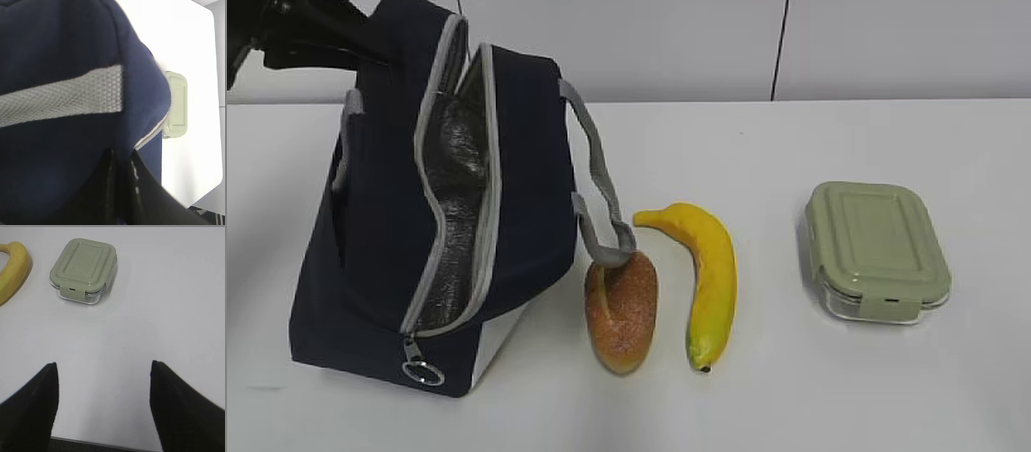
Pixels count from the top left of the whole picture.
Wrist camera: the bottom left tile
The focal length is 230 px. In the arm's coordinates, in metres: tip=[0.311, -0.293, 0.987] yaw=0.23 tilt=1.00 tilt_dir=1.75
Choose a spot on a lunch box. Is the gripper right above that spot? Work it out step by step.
Lunch box: pixel (83, 269)
Spot straight below the gripper: (89, 441)
Error right in the image ~ -0.019 m
Error up in the image ~ 0.280 m
Image right, in the arm's axes = (cos(yaw), sin(yaw)) = (cos(0.23), sin(0.23)) = (0.974, 0.228)
Image up, in the arm's axes = (-sin(yaw), cos(yaw)) = (-0.228, 0.974)
Move = error right * image right + error up * image up = -0.019 * (0.974, 0.228) + 0.280 * (-0.228, 0.974) = (-0.082, 0.268) m
Target = tip + move = (0.311, -0.293) + (-0.082, 0.268) = (0.229, -0.025) m
Distance to move = sqrt((-0.082)**2 + 0.268**2) = 0.280 m
Lined up (within 0.02 m)? 0.280 >= 0.02, so no
